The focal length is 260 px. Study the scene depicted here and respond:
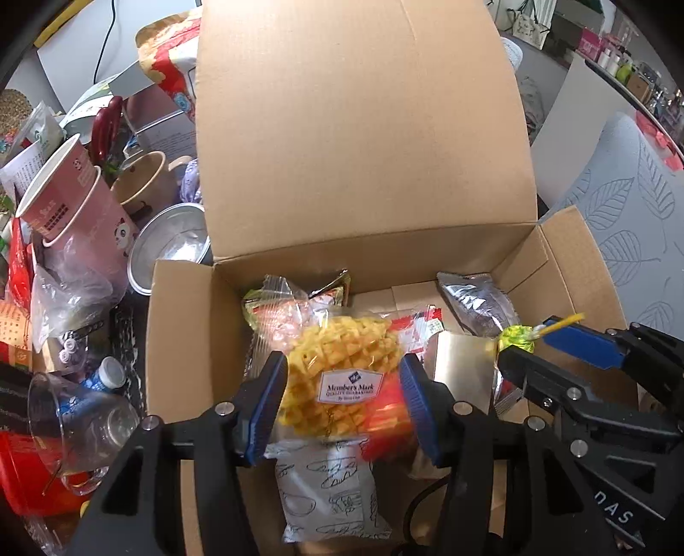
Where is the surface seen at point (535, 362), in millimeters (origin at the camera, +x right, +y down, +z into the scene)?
(85, 32, 88)

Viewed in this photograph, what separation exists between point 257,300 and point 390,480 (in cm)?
17.1

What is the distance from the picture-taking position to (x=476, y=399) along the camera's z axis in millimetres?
142

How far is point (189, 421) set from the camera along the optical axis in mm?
70

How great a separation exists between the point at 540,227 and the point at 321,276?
0.564 feet

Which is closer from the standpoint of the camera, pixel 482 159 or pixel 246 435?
pixel 246 435

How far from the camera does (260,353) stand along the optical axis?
0.526 ft

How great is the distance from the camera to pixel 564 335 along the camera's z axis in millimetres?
106

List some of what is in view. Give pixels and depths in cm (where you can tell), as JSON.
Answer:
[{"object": "open cardboard box", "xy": [179, 343], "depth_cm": 10.8}, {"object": "metal bowl", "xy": [171, 248], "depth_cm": 22.9}, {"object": "red printed packet", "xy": [385, 413], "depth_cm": 15.0}, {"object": "glass mug", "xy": [81, 424]}]

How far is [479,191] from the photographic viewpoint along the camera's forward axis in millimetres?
144

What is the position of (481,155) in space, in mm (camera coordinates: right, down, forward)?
(90, -86, 135)

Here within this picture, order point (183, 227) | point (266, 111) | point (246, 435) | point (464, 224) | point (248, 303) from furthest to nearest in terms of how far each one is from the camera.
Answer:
point (183, 227) → point (248, 303) → point (464, 224) → point (266, 111) → point (246, 435)

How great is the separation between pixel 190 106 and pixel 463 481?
0.794 ft

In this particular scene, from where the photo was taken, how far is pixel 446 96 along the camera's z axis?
0.120 metres

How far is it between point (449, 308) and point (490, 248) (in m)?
0.063

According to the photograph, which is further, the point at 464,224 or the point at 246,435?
the point at 464,224

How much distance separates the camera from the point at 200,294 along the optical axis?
5.07 inches

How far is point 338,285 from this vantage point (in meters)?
0.184
